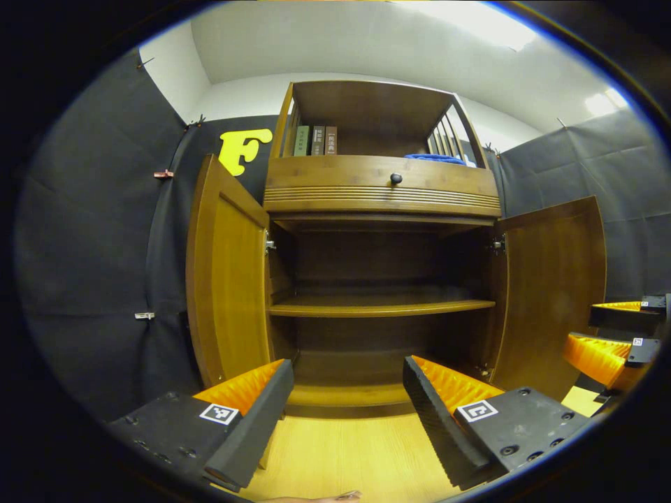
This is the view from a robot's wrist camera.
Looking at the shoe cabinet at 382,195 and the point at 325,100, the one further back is the point at 325,100.
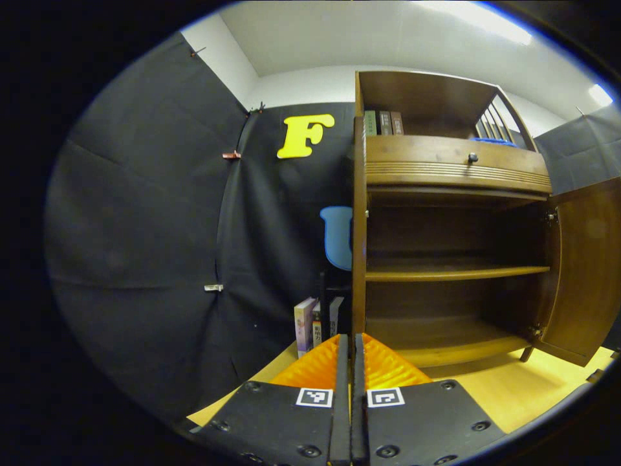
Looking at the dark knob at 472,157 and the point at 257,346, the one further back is the point at 257,346.
